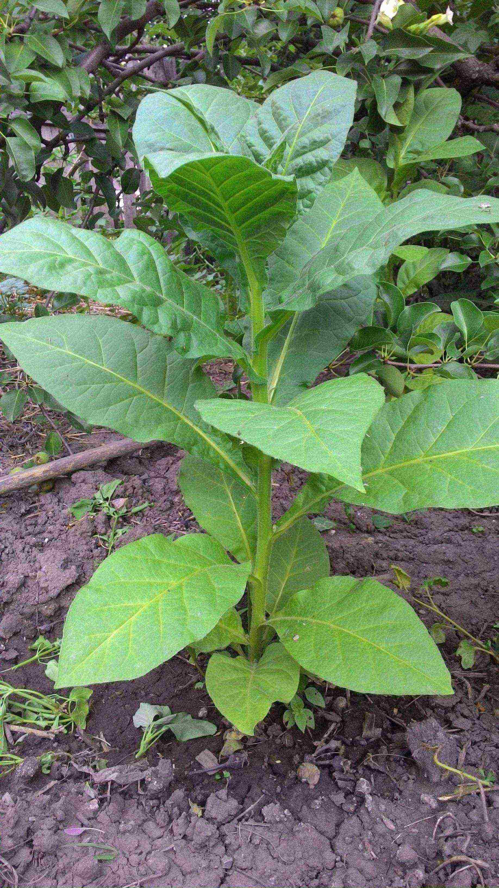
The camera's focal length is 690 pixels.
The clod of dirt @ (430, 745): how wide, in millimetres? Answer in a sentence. The true width of the clod of dirt @ (430, 745) is 50 mm.
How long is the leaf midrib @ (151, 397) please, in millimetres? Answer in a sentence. The object referred to as the leaf midrib @ (151, 397) is roughly 335 mm long.
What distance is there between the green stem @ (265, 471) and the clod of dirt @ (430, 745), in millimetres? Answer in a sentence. Measured in 3D, the distance from the green stem @ (265, 471) to the clod of dirt @ (430, 745) is 364 mm.
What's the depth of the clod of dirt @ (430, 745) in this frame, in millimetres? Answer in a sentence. The camera sees the clod of dirt @ (430, 745) at a depth of 788 mm.
